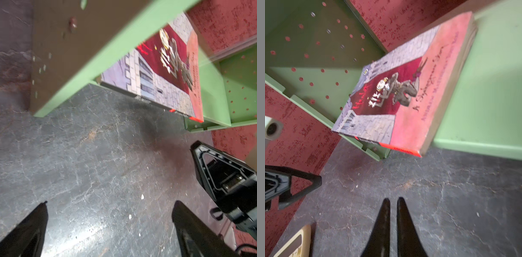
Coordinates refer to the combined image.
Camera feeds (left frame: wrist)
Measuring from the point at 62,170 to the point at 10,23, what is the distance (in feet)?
0.628

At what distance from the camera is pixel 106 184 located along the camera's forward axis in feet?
0.801

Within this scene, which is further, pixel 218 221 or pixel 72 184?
pixel 218 221

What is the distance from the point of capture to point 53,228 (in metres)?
0.171

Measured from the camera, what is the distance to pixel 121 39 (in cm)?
6.5

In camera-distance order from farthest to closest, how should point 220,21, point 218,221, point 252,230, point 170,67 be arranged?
point 218,221 → point 220,21 → point 252,230 → point 170,67

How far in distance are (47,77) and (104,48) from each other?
0.087 meters

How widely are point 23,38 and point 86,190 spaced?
0.711 ft

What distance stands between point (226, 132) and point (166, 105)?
0.788 m

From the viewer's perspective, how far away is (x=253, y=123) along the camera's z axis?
1.435ft

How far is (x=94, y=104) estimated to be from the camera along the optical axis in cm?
24.9

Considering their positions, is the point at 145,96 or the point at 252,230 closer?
the point at 145,96

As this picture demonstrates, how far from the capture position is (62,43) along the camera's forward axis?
0.107m

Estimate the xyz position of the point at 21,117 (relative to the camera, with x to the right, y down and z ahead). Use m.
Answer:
(-0.131, -0.012, 0.161)

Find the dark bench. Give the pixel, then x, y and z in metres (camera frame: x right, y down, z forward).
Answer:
(84, 233), at (-0.064, 0.140, 0.200)

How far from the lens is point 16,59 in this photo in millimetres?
166

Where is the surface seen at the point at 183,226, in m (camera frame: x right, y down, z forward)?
(0.030, 0.051, 0.086)

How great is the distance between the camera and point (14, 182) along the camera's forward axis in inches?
5.79
